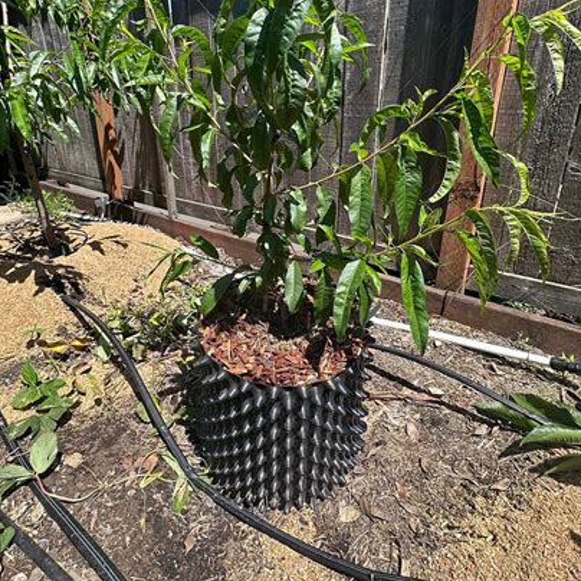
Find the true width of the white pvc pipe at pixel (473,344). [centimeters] around 2 cm
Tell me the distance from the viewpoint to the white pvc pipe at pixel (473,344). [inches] around 49 in
